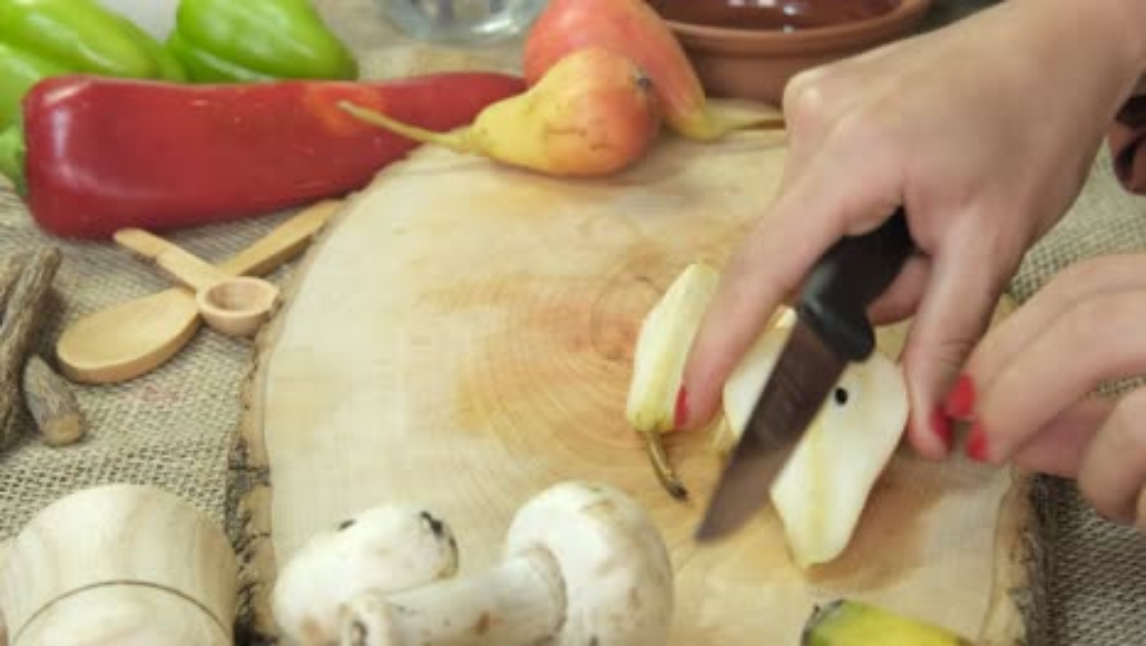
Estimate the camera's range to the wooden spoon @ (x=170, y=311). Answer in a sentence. That's 30.8 inches.
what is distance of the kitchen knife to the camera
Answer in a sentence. It's 23.0 inches away.
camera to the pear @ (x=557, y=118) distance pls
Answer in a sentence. It's about 30.7 inches away.
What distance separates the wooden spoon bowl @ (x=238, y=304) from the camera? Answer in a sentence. It's roughly 31.0 inches from the lens.
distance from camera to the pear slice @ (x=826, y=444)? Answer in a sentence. It's 24.5 inches away.
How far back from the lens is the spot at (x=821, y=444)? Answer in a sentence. The spot at (x=821, y=444) sits about 24.5 inches away.
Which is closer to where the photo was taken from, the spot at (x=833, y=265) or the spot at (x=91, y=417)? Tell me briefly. Should be the spot at (x=833, y=265).
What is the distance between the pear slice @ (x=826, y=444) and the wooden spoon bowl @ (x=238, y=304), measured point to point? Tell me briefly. Around 10.3 inches, point to point.
